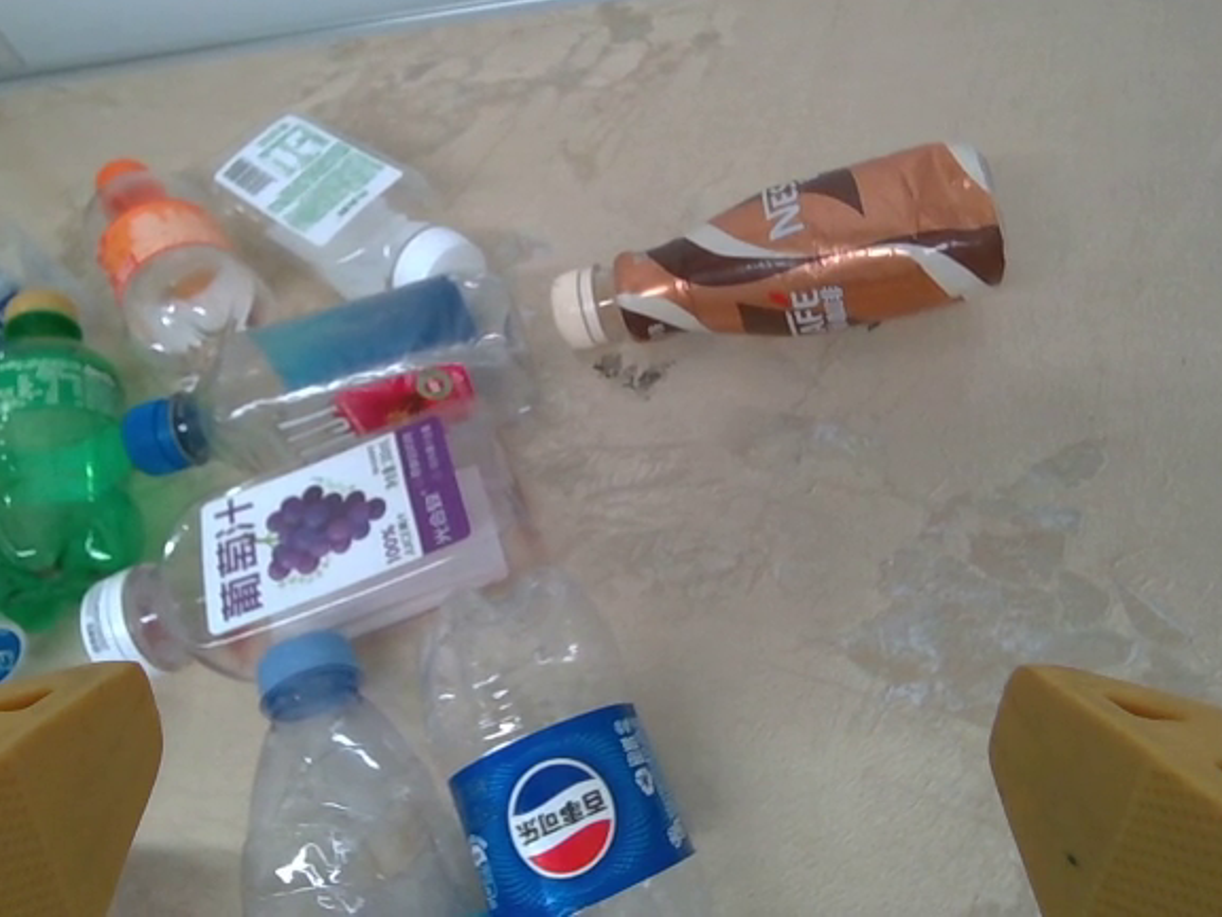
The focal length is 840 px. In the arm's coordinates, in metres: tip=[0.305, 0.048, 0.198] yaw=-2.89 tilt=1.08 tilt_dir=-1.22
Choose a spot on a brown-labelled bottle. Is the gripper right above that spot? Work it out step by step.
Brown-labelled bottle: pixel (890, 238)
Where the gripper would land: (683, 857)
Error right in the picture: about 0.085 m
Error up in the picture: about 0.184 m
Picture right, in the arm's axes = (cos(yaw), sin(yaw)) = (cos(-2.89), sin(-2.89)) = (-0.969, -0.249)
Picture up, in the arm's axes = (-sin(yaw), cos(yaw)) = (0.249, -0.969)
Move = error right * picture right + error up * picture up = 0.085 * (-0.969, -0.249) + 0.184 * (0.249, -0.969) = (-0.037, -0.199) m
Target = tip + move = (0.305, 0.048) + (-0.037, -0.199) = (0.268, -0.151) m
Distance to move = sqrt((-0.037)^2 + (-0.199)^2) = 0.202 m
Lined up (within 0.02 m)? 0.202 >= 0.02, so no
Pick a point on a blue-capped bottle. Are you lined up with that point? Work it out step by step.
Blue-capped bottle: pixel (568, 816)
Where the gripper would land: (683, 857)
Error right in the picture: about -0.027 m
Error up in the picture: about 0.008 m
Picture right, in the arm's axes = (cos(yaw), sin(yaw)) = (cos(-2.89), sin(-2.89)) = (-0.969, -0.249)
Picture up, in the arm's axes = (-sin(yaw), cos(yaw)) = (0.249, -0.969)
Move = error right * picture right + error up * picture up = -0.027 * (-0.969, -0.249) + 0.008 * (0.249, -0.969) = (0.028, -0.001) m
Target = tip + move = (0.305, 0.048) + (0.028, -0.001) = (0.333, 0.047) m
Distance to move = sqrt(0.028^2 + (-0.001)^2) = 0.028 m
Lined up (within 0.02 m)? 0.028 >= 0.02, so no
